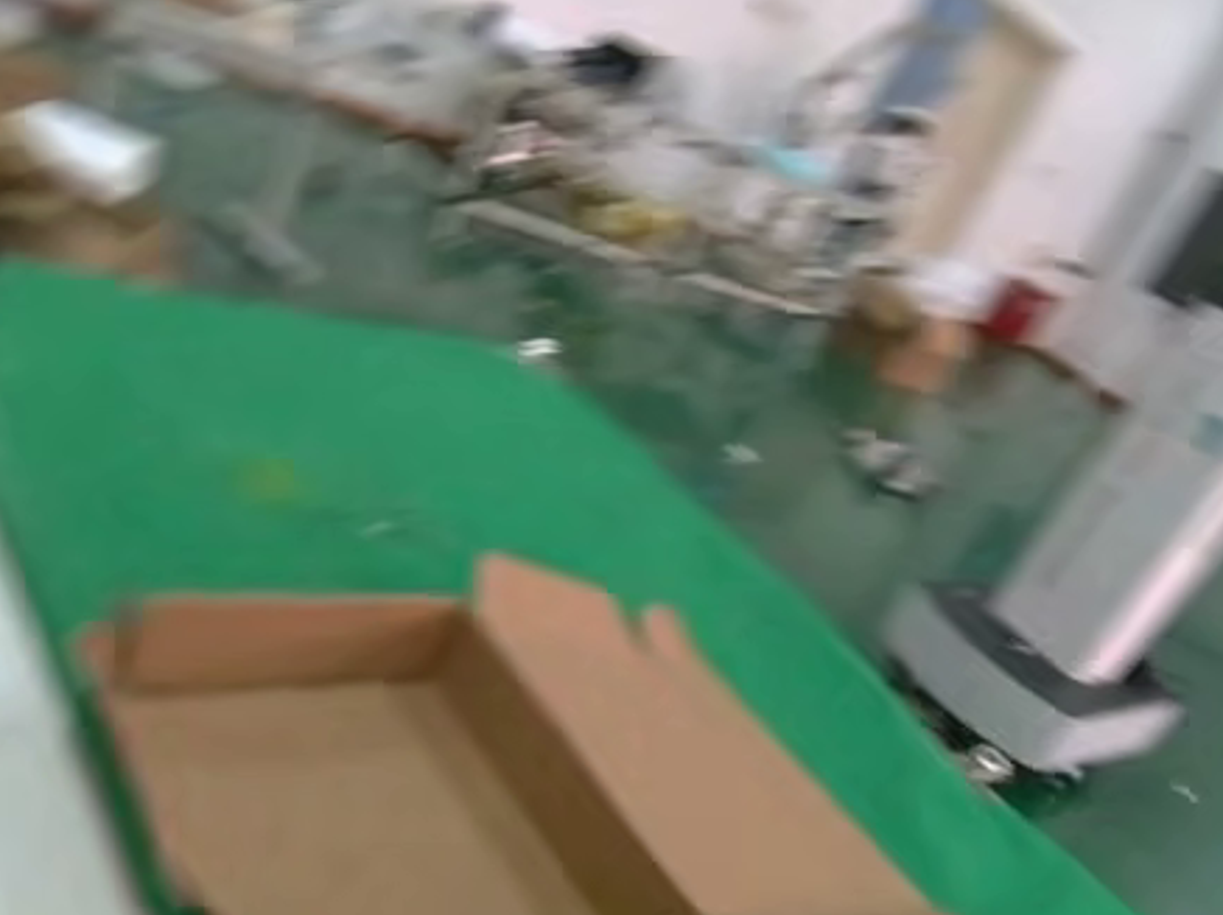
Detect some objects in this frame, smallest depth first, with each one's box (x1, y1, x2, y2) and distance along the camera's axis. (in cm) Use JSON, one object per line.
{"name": "open cardboard box", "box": [831, 274, 971, 395], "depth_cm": 556.0}
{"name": "red bucket", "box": [980, 277, 1058, 347], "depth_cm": 649.9}

